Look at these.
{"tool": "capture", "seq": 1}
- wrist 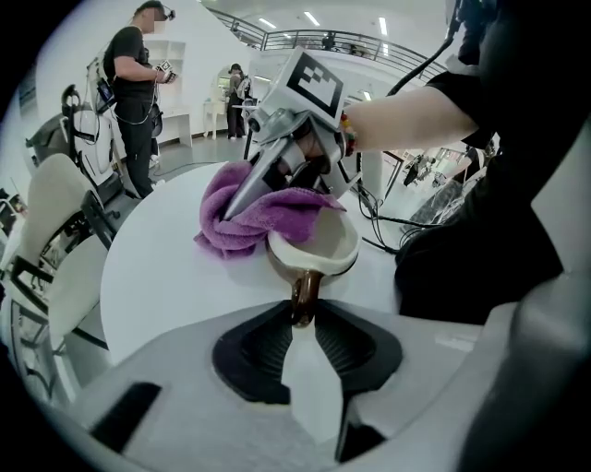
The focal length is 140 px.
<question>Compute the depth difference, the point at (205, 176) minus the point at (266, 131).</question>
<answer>The point at (205, 176) is 12.7 centimeters farther back.</answer>
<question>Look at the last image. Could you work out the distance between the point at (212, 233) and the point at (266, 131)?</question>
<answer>It comes to 11.6 centimeters.</answer>
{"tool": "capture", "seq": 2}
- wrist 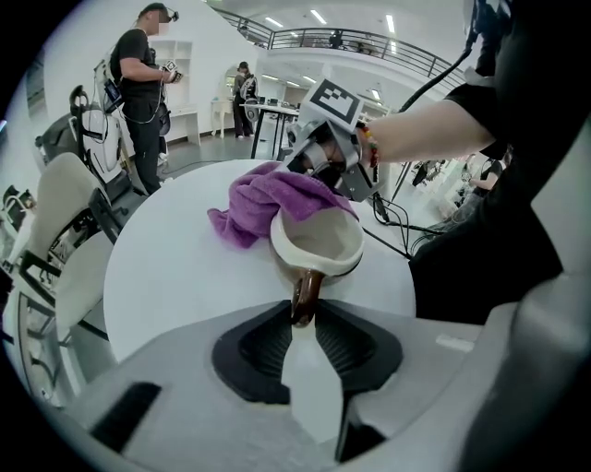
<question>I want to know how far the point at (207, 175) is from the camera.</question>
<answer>Around 24.9 centimeters.</answer>
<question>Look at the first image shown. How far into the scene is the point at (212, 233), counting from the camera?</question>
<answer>Maybe 12.0 centimeters.</answer>
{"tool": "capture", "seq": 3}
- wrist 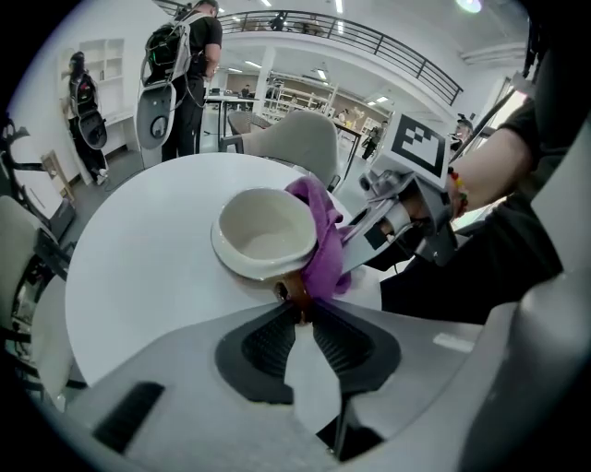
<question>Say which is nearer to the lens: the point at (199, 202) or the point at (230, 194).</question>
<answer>The point at (199, 202), it seems.</answer>
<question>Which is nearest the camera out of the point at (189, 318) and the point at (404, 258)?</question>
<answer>Looks like the point at (189, 318).</answer>
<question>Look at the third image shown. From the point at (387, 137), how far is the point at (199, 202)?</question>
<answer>roughly 25.6 centimeters</answer>
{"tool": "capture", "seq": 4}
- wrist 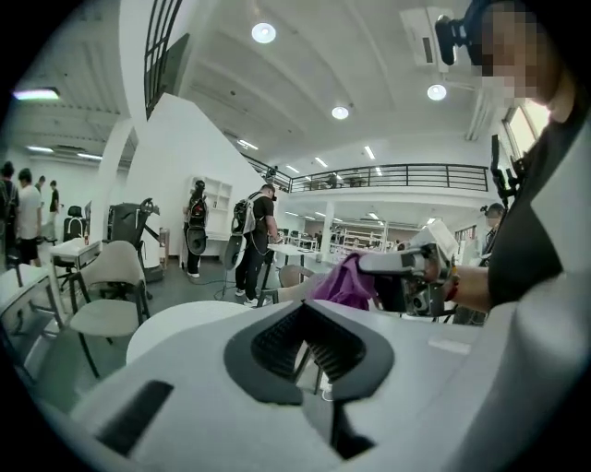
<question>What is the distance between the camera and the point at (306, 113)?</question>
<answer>The depth is 462.2 centimeters.</answer>
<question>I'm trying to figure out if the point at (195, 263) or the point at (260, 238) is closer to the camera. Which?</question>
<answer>Looks like the point at (260, 238).</answer>
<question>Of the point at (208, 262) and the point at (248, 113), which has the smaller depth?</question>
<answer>The point at (208, 262) is nearer the lens.</answer>
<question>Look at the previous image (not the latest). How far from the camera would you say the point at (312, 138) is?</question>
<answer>About 59.3 centimeters.</answer>
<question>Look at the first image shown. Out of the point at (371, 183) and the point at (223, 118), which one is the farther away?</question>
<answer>That's the point at (223, 118).</answer>
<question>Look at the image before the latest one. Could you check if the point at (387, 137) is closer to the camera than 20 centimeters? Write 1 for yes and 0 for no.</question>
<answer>1</answer>
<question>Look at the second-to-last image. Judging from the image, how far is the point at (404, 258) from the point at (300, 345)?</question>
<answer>roughly 15.9 centimeters</answer>
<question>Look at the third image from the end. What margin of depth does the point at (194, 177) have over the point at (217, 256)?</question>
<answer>Around 7.8 centimeters, I think.</answer>
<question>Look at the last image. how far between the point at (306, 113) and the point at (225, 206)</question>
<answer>approx 491.4 centimeters</answer>
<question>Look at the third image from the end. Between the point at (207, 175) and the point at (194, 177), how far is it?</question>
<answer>Best guess: 2.8 centimeters.</answer>
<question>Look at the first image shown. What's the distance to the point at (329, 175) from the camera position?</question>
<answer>The depth is 15.8 centimeters.</answer>
